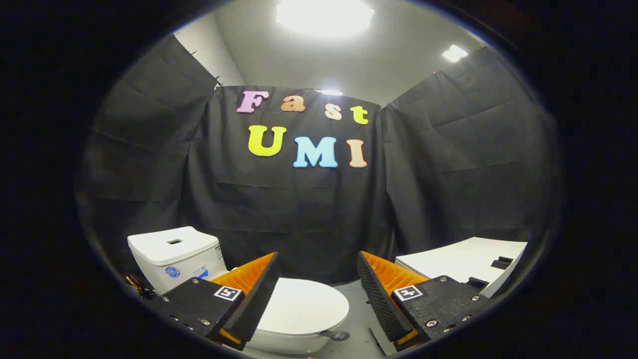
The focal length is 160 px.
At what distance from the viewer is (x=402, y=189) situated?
1135 mm

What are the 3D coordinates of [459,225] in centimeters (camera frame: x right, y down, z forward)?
(78.0, 25.8, 68.1)

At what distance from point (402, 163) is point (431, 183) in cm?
33.9

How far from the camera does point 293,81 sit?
287.9 centimetres

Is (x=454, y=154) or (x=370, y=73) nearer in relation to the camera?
(x=454, y=154)

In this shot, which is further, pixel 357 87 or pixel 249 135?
pixel 357 87

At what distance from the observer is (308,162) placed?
1.293 metres

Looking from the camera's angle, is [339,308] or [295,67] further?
[295,67]

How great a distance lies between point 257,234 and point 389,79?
11.799 ft

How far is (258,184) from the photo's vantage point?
3.785 feet

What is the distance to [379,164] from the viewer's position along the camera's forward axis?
137.7 centimetres

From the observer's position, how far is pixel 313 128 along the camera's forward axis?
1.379 metres

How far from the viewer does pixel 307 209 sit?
1.196m

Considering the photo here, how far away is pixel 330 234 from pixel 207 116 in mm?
1575

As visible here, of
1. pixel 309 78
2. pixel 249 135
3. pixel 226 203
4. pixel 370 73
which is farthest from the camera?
pixel 309 78

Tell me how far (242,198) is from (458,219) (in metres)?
1.444

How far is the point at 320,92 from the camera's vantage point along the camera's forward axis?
152.0 cm

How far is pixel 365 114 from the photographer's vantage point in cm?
158.0

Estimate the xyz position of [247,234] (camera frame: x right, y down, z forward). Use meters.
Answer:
(-0.557, 0.400, 1.040)

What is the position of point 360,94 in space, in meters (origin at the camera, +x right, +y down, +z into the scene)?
(0.804, -2.341, 3.061)

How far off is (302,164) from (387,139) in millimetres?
849

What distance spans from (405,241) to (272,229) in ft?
3.110

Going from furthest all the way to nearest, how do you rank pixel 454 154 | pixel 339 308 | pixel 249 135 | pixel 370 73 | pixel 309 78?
pixel 309 78, pixel 370 73, pixel 249 135, pixel 454 154, pixel 339 308
